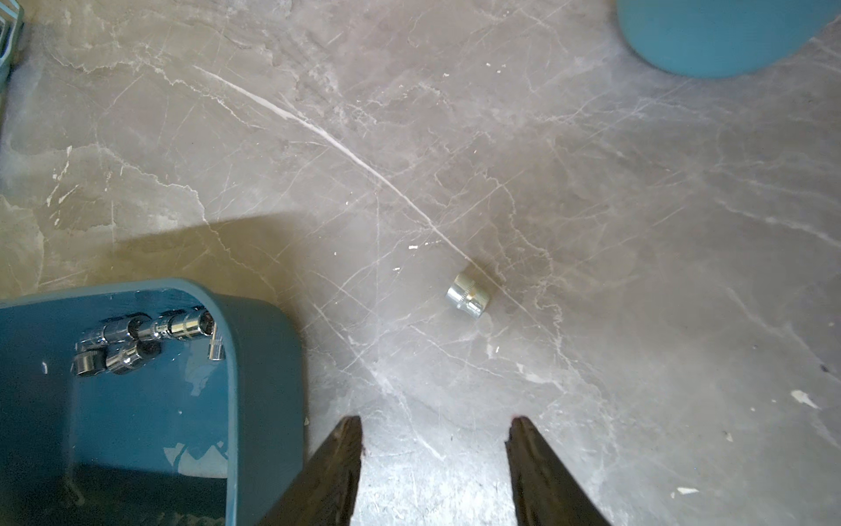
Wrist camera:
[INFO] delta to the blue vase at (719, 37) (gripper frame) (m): 0.140 right; 0.116 up; 0.111 forward
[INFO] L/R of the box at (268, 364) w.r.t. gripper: left
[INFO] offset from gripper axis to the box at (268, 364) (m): 0.090 left; 0.034 down
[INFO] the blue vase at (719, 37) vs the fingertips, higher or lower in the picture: higher
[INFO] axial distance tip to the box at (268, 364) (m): 0.063
